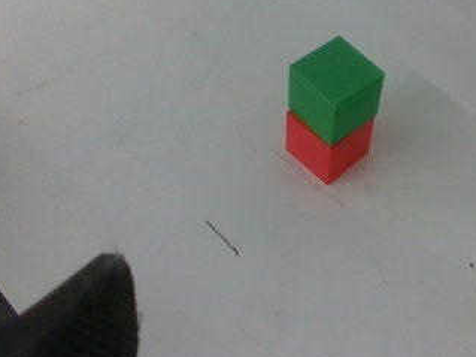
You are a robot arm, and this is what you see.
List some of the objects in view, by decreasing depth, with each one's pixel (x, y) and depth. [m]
1. red cube: [327, 163], 0.526 m
2. green cube: [334, 90], 0.471 m

